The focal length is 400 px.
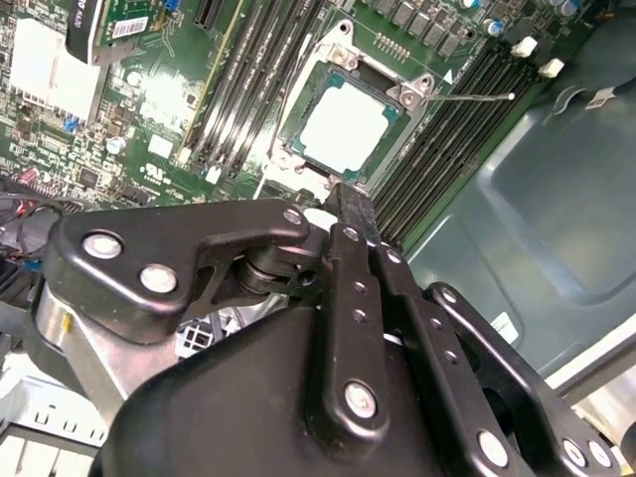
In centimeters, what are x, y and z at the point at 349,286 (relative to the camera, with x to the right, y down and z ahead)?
(0.8, 1.2, 9.2)

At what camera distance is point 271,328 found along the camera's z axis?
78mm

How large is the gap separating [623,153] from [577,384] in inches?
3.98

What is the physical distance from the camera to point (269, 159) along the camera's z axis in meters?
0.25

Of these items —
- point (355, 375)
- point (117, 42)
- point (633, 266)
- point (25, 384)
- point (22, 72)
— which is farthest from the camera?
point (25, 384)

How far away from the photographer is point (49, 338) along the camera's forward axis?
2.91 inches

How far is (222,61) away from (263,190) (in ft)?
0.28

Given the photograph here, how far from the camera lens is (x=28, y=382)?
249 millimetres

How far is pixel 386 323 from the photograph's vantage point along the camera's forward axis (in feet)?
0.35

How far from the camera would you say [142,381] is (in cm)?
6.4

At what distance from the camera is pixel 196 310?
99mm

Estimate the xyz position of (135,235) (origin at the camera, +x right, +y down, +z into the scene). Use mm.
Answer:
(-35, 0, 76)

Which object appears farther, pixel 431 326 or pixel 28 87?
pixel 28 87

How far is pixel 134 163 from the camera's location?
0.26 meters

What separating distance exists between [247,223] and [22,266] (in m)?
0.22

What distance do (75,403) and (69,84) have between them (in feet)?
0.67

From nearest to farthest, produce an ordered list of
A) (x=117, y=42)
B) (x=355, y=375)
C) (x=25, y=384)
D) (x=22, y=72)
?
(x=355, y=375) → (x=117, y=42) → (x=22, y=72) → (x=25, y=384)

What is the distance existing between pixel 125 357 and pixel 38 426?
0.29 meters

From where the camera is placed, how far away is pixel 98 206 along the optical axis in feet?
0.90

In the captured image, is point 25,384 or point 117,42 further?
point 25,384

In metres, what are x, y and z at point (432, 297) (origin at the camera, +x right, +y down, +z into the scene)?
(0.035, 0.018, 0.118)

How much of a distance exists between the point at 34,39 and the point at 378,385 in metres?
0.25

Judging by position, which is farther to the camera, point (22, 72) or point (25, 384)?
point (25, 384)
